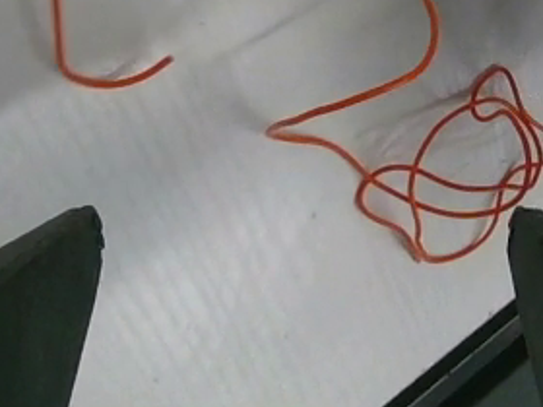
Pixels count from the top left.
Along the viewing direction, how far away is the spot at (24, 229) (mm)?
roughly 189mm
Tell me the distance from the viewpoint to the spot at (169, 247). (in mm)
roughly 214mm
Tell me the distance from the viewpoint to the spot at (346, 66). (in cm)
roughly 22.0cm
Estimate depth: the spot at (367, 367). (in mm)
roughly 283mm
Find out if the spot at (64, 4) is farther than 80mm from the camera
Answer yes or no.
yes
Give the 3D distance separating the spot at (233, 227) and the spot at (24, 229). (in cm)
roughly 6.0cm
